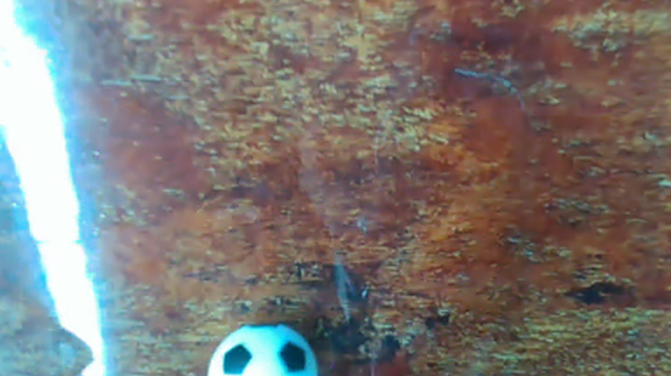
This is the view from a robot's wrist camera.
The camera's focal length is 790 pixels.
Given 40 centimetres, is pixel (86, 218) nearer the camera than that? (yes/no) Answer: yes
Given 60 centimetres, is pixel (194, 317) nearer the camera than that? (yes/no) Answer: yes
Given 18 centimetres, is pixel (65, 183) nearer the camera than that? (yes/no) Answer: no
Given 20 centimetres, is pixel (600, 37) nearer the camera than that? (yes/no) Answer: no
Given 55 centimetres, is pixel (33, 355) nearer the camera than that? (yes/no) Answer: yes
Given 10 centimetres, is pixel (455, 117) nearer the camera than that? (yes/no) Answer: no
